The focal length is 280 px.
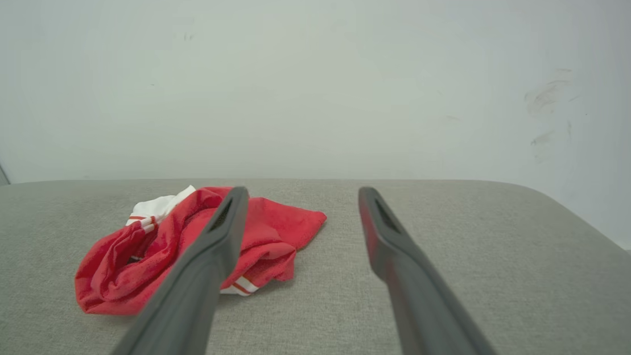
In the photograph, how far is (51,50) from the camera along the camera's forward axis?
578mm

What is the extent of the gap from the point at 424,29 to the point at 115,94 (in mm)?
688

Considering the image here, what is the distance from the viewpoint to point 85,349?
0.208 m

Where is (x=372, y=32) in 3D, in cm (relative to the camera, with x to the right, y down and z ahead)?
(11.1, -28.4, 54.9)

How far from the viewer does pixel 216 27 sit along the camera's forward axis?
553mm

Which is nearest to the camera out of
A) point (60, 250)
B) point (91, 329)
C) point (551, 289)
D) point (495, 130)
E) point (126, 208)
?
point (91, 329)

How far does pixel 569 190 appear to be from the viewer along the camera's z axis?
667 millimetres

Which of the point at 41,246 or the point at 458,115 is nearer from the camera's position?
the point at 41,246

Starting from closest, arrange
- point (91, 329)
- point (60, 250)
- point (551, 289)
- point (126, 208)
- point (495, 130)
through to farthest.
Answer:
point (91, 329), point (551, 289), point (60, 250), point (126, 208), point (495, 130)

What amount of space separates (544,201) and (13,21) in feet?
3.659

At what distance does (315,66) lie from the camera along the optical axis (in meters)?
0.578

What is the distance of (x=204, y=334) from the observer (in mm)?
68

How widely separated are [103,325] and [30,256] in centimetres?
17.6

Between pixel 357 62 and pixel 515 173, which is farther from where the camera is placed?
pixel 515 173

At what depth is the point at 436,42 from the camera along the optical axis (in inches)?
21.77

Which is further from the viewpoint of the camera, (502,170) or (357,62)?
(502,170)

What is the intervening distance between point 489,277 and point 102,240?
14.78 inches

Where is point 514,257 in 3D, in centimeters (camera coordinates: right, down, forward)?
(21.7, 8.7, 30.9)

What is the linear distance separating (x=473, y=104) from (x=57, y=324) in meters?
0.732

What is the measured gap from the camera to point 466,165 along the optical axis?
65.2 cm

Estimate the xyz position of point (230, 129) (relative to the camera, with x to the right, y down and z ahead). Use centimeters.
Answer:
(-19.8, -11.1, 63.9)

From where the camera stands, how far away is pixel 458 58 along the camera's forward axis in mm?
563

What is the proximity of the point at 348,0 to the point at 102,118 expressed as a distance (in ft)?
2.048
